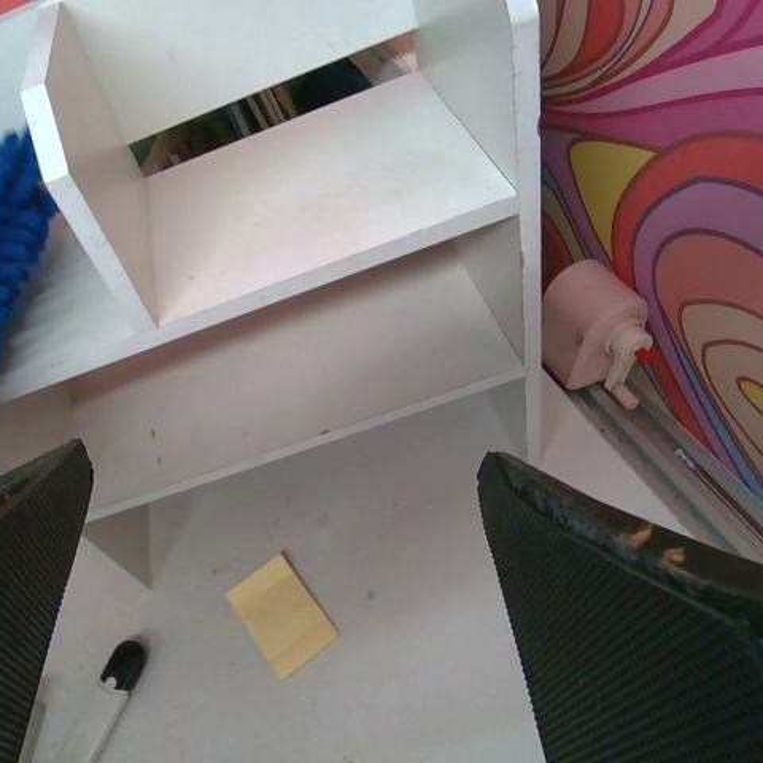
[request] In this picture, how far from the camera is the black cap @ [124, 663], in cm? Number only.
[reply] 45.6
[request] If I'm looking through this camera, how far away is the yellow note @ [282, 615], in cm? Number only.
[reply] 45.5
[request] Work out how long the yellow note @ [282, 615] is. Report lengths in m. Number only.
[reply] 0.076
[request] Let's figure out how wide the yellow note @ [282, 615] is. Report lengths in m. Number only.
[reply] 0.053
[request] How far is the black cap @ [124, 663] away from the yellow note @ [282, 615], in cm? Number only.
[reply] 12.0
